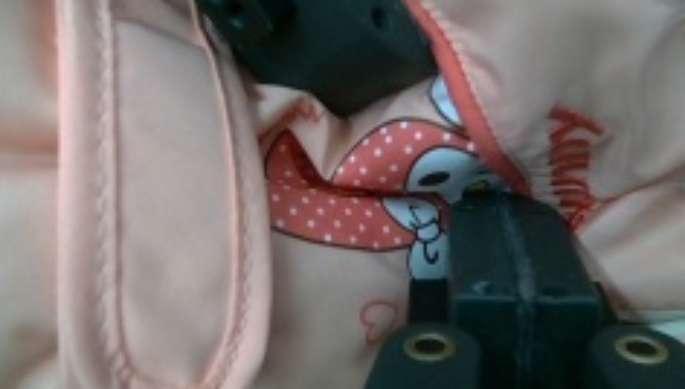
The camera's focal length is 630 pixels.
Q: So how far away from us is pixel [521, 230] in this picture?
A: Approximately 87 mm.
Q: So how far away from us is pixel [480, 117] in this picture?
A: Approximately 90 mm.
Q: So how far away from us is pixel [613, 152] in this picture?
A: Approximately 89 mm.
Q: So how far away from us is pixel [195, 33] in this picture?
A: Approximately 105 mm.
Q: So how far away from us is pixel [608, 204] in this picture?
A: Approximately 94 mm.
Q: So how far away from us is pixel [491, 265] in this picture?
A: Approximately 80 mm.
